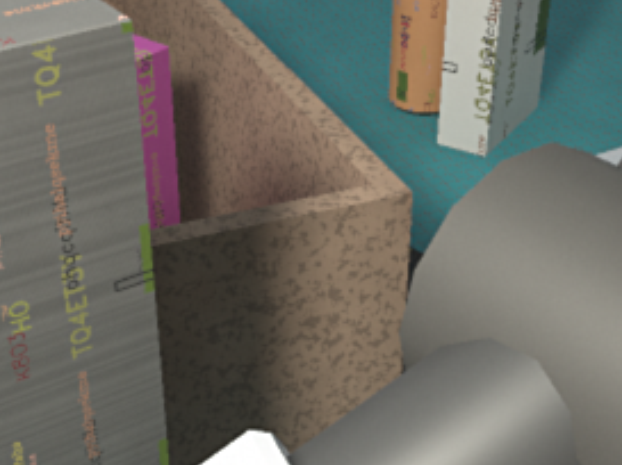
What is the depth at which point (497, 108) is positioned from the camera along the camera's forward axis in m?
0.850

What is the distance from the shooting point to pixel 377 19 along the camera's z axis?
1.085 m

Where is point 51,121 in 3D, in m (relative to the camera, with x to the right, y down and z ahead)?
(-0.068, -0.029, 0.313)

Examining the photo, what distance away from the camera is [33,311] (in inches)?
13.20

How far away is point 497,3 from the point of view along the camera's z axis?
799mm

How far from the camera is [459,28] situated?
2.697 feet

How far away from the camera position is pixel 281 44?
3.390ft

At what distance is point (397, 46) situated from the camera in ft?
2.935

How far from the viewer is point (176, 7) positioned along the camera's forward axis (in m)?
0.668

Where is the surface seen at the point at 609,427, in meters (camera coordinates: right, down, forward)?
(0.053, 0.035, 0.210)

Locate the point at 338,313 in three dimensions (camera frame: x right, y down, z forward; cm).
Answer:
(1.1, 3.2, 46.9)

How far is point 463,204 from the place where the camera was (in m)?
0.243
